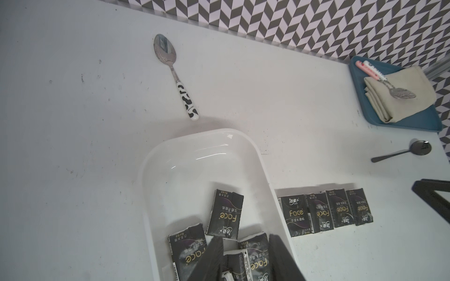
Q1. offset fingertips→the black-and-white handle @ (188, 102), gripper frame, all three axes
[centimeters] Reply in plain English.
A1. 8.5 cm to the left, 2.0 cm up and 24.4 cm forward from the fingertips.

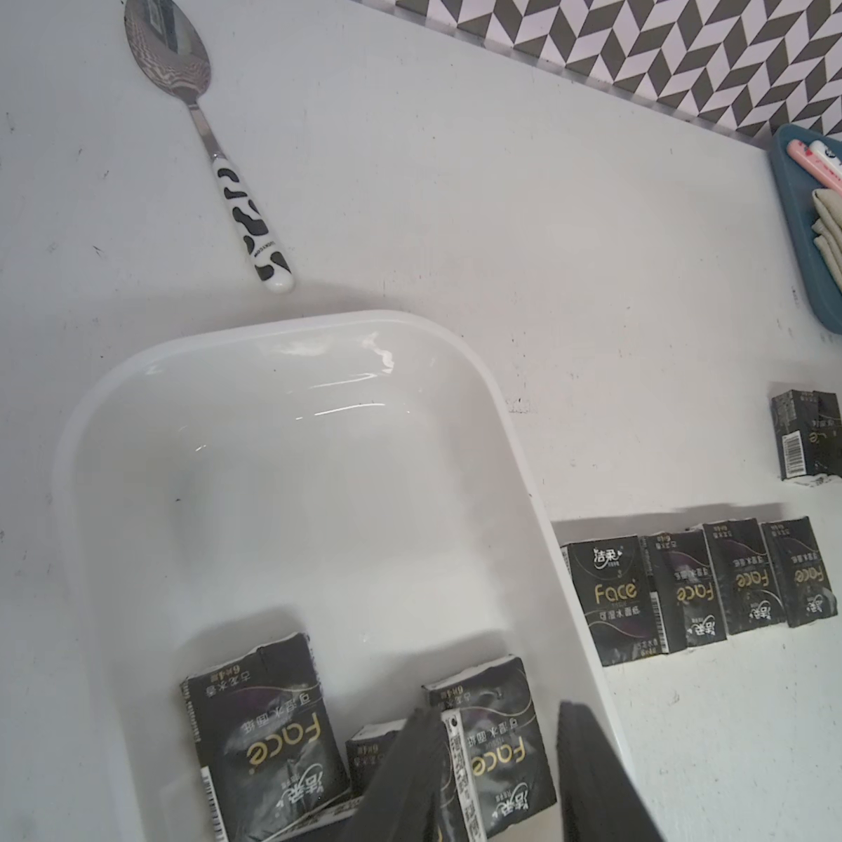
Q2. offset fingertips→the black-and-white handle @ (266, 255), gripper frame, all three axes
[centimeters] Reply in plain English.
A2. 10.8 cm to the left, 5.3 cm up and 21.6 cm forward from the fingertips.

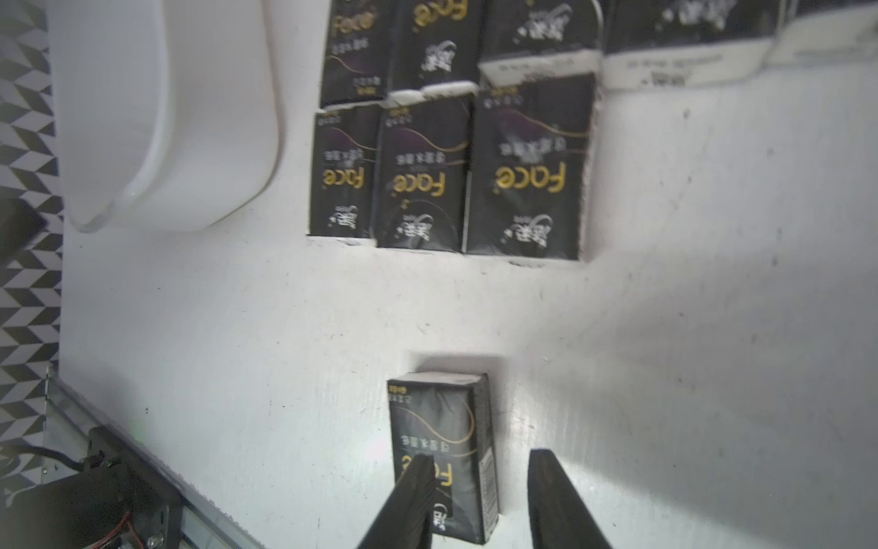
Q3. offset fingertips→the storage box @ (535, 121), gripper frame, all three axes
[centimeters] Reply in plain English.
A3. 2.4 cm to the right, 8.7 cm up and 6.0 cm forward from the fingertips.

